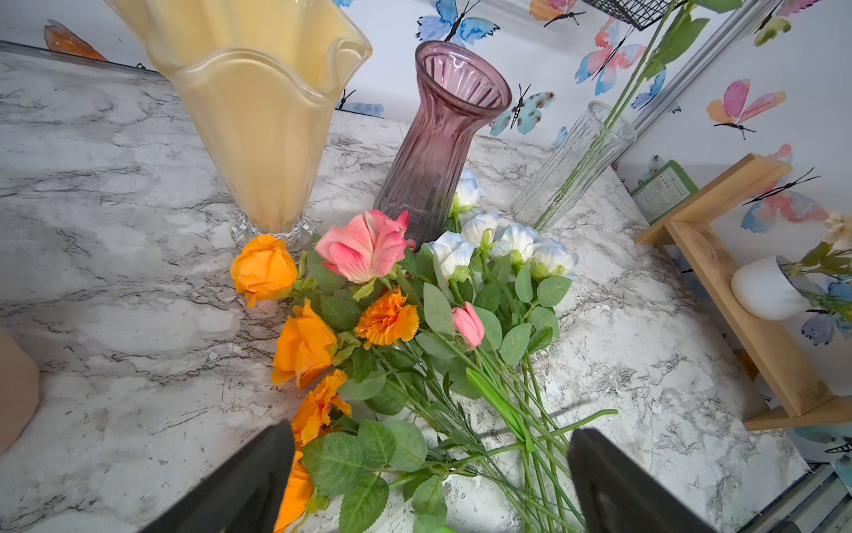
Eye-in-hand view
Prompt: Claim one: the purple vase at (439, 126) sits left of the orange rose at (264, 272). Claim two: the purple vase at (439, 126) sits right of the orange rose at (264, 272). Which claim is true, the first claim or the second claim?
Response: The second claim.

Prompt: Suppose the creamy yellow vase at (258, 61) and the purple vase at (439, 126) were aligned directly in front of the lens, one behind the other. Which would be hidden, the purple vase at (439, 126) or the creamy yellow vase at (258, 61)?
Response: The purple vase.

Prompt: If the robot turns its camera a little to the right, does the orange rose at (264, 272) move toward the middle of the view?
Response: No.

Prompt: Ranking the objects by how close they appear to the image's bottom edge, closest first, does the orange marigold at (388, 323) rank above the creamy yellow vase at (258, 61)?
Response: Yes.

Prompt: Would pushing the orange marigold to the right, as seen from the camera, move it toward the creamy yellow vase at (258, 61)?
Response: No.

Prompt: If a sonar at the camera pinged, whose echo would come back last, the creamy yellow vase at (258, 61) or the purple vase at (439, 126)?
Response: The purple vase.

